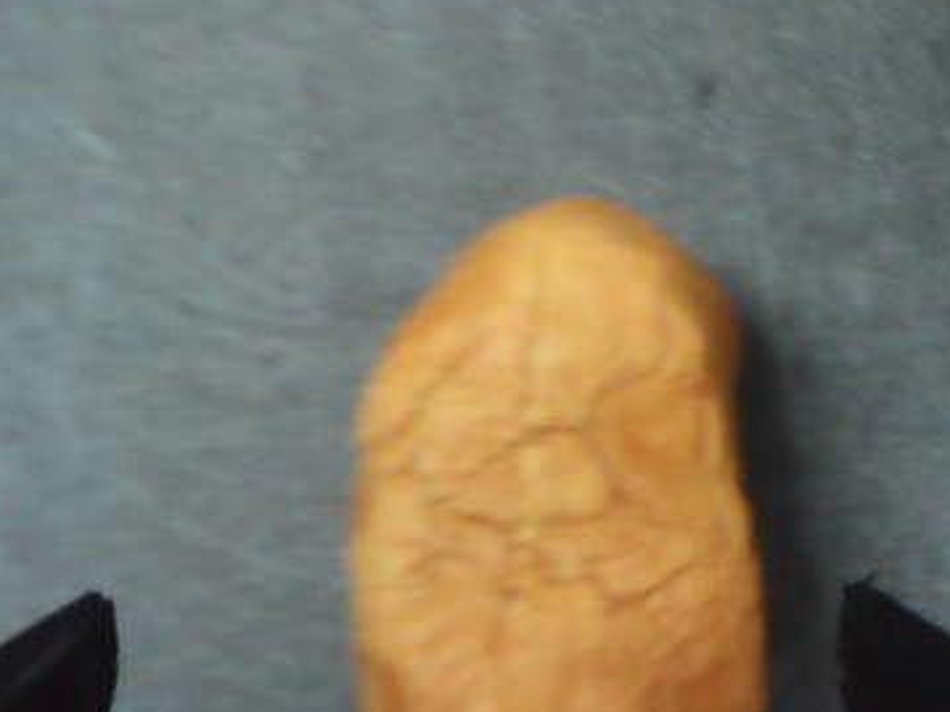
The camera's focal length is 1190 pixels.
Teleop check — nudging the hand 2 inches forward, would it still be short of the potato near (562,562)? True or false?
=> false
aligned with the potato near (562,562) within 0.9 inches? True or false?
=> true
